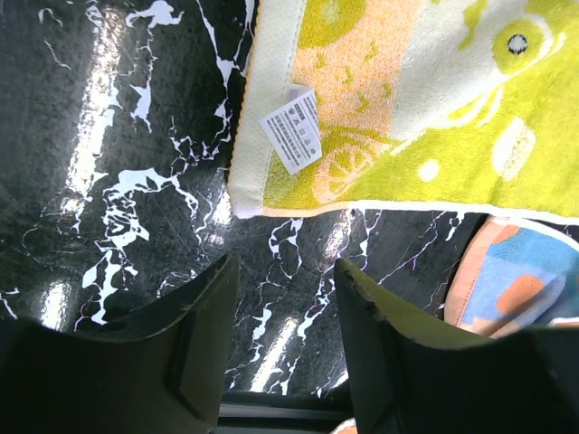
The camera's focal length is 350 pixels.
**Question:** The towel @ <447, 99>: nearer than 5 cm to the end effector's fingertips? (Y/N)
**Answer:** N

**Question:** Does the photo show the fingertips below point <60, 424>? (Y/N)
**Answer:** N

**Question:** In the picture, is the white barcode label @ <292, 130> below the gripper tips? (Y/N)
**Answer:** N

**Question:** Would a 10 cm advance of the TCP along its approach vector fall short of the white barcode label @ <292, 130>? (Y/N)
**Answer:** N

